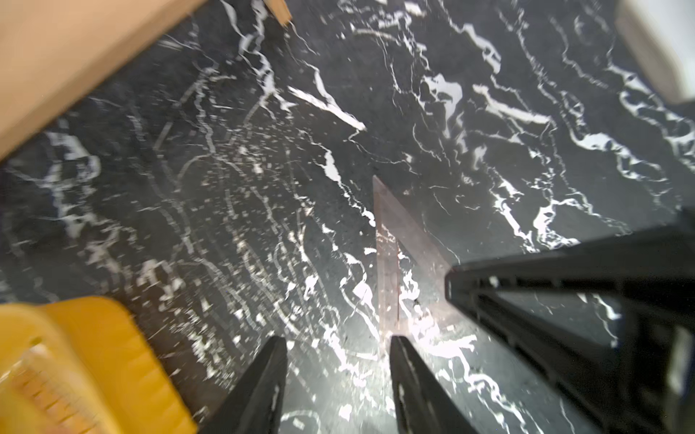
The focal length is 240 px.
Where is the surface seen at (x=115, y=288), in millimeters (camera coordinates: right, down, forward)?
(-208, 66, 225)

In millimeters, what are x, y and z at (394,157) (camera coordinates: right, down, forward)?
(51, -48, 224)

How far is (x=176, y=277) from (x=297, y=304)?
114 mm

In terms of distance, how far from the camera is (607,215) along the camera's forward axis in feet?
0.710

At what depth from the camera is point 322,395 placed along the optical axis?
21.7 centimetres

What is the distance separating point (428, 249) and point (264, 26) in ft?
0.823

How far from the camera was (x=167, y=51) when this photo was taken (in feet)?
0.770

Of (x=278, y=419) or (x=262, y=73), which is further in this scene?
(x=262, y=73)

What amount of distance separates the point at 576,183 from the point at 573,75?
0.307ft

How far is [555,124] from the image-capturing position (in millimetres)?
221

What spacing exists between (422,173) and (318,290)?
138 millimetres

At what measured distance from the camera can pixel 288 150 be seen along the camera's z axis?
227mm

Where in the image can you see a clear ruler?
(33, 376)

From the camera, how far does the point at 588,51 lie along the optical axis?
22.3cm

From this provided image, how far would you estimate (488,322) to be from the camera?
0.110 meters

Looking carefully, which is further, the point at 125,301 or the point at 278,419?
the point at 125,301

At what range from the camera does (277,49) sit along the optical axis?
0.760 feet
